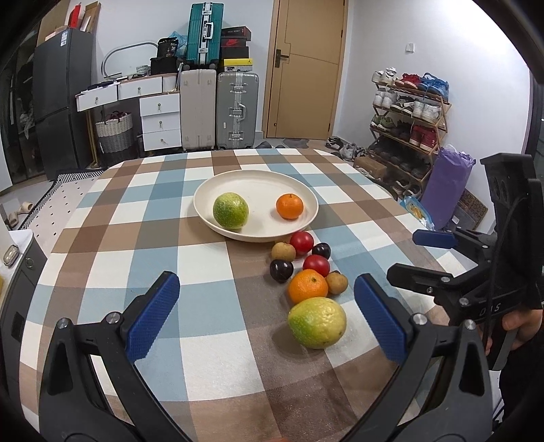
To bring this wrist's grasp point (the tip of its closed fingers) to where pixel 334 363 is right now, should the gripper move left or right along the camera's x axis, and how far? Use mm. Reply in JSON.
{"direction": "right", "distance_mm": 76}

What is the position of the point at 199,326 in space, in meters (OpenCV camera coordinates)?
(-0.076, 0.130, 0.207)

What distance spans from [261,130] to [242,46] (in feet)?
3.82

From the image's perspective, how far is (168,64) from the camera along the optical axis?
1.43 m

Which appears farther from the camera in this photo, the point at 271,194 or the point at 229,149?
the point at 229,149

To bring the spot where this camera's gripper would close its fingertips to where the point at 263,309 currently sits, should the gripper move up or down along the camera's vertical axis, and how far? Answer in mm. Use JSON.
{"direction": "down", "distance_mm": 82}

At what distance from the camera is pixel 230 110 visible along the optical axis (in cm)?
181.4

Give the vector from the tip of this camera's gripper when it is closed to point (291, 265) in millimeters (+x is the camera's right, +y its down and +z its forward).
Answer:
(34, 34, 137)

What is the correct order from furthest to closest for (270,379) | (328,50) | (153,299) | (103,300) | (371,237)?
(328,50), (371,237), (103,300), (270,379), (153,299)

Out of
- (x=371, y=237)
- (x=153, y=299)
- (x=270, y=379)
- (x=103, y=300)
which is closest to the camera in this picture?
(x=153, y=299)

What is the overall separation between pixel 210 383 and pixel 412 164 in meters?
2.06

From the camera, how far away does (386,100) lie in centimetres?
151.8

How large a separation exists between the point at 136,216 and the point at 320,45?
287.2cm

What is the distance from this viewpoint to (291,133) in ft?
8.85

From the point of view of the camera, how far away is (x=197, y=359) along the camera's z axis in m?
0.17

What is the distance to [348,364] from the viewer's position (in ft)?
0.57

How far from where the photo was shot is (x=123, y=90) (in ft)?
4.32

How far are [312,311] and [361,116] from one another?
2693 mm

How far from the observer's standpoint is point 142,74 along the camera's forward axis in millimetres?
1452

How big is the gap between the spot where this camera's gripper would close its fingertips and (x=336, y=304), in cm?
10.9

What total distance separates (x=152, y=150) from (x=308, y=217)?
6.719 feet

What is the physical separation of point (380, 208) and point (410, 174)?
1476 mm

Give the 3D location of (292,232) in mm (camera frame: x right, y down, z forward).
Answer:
(39, 29, 310)

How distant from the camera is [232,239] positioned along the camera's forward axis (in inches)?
13.19

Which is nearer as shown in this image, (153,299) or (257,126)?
(153,299)

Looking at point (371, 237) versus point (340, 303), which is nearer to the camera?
point (340, 303)

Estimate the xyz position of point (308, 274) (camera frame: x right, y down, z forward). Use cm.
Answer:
(5.0, 7.2, 23.8)
